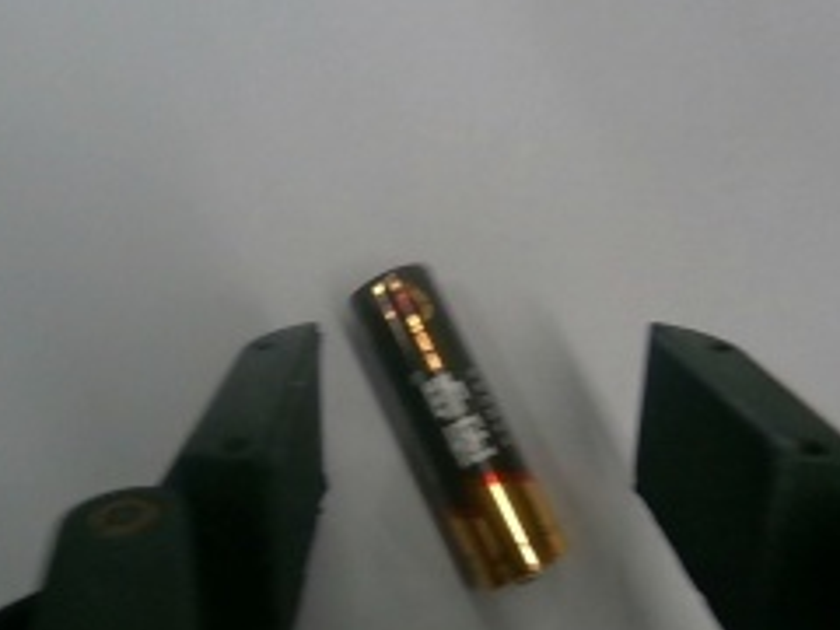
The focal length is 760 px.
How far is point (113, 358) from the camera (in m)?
0.130
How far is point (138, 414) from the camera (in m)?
0.128
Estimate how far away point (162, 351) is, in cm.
13.0
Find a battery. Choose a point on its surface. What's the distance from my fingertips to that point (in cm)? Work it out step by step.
Where the fingertips would meet: at (471, 397), depth ≈ 11.2 cm
Battery: at (488, 498), depth ≈ 10.9 cm
Forward = object depth − fingertip depth = 10.9 − 11.2 = -0.3 cm
Right of the fingertips ≈ 0.2 cm
Down from the fingertips ≈ 1.4 cm
Total distance = √(forward² + right² + down²) = √((-0.3)² + 0.2² + 1.4²) = 1.4 cm
